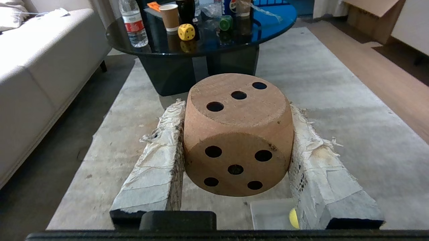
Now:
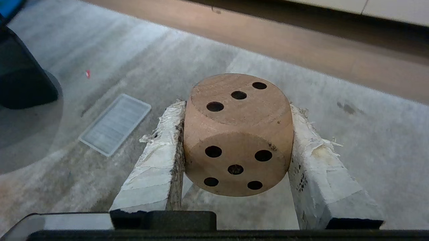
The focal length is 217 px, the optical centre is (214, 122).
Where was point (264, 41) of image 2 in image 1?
[316, 79]
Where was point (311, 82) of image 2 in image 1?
[357, 117]
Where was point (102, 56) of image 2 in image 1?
hidden
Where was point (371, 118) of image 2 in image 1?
[419, 158]
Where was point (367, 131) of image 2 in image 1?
[413, 168]
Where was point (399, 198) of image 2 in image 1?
out of view
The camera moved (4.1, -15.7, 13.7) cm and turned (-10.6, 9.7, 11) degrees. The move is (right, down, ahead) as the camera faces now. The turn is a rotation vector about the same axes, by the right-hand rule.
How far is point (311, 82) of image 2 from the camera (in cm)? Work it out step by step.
In image 1: (357, 117)
Lens distortion: small
Without the rotation = (357, 117) rotated by (10.6, -9.7, -11) degrees = (306, 56)
Parallax in y = 56 - 82 = -26 px
Pixels from centre = 56 - 122 = -66 px
Depth = (focal length * move down - pixels from centre * move ahead) / parallax = (217 * (-15.7) - (-66) * 13.7) / (-26) = (-3406.9 - (-904.2)) / (-26) = -2502.7 / (-26) = 96.3 cm
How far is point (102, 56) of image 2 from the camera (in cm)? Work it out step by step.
In image 1: hidden, so can't triangulate
Estimated depth ~ 119.8 cm
